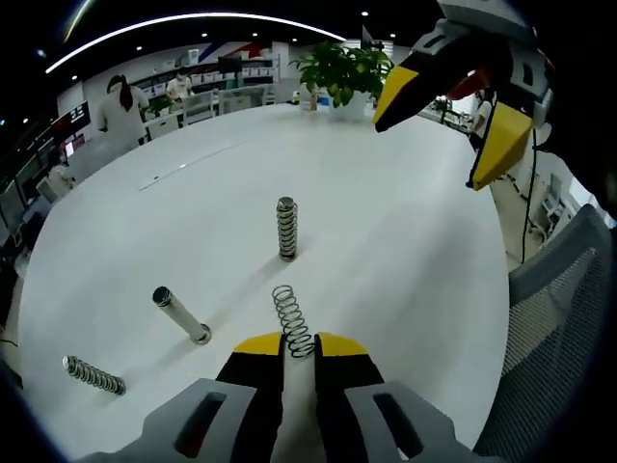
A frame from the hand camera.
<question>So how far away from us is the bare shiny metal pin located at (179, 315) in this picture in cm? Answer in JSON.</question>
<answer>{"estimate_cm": 9.4}</answer>
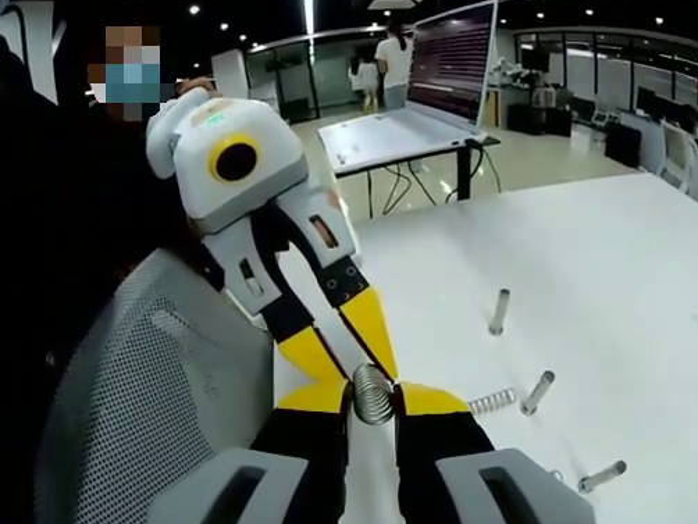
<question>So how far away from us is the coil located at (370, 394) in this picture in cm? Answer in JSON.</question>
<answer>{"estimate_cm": 11.1}</answer>
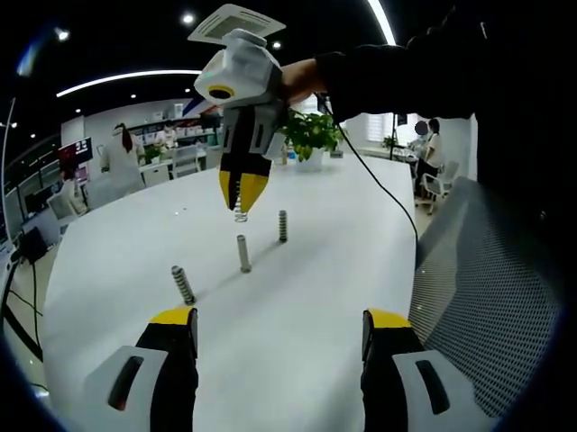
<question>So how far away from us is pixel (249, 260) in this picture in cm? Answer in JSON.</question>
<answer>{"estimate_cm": 30.2}</answer>
